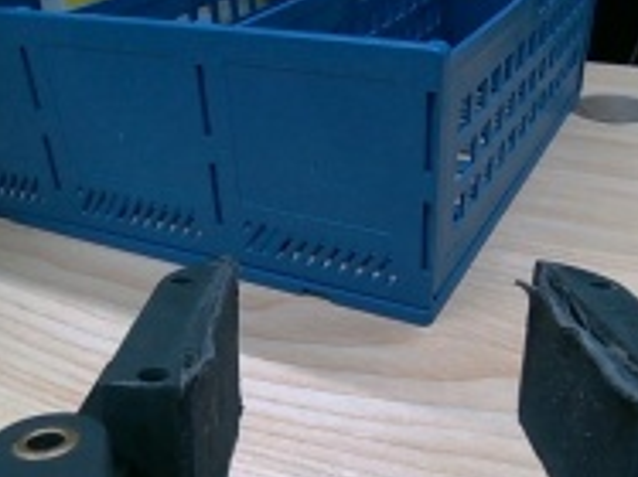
How far away from the viewer does the point at (421, 219) sit? A rough figure will do. Tell me briefly.
Answer:
The point at (421, 219) sits about 9 inches away.
Range to the rack at (165, 144)? A rough figure will do. Tell me briefly.
Answer:
It's about 11 inches away.
Is it the case that the point at (581, 417) lies farther from the camera than the point at (366, 356)?
Answer:
nope
What is the depth value of the point at (499, 359)? A rough figure will do. Tell me briefly.
Answer:
Depth: 9 inches.
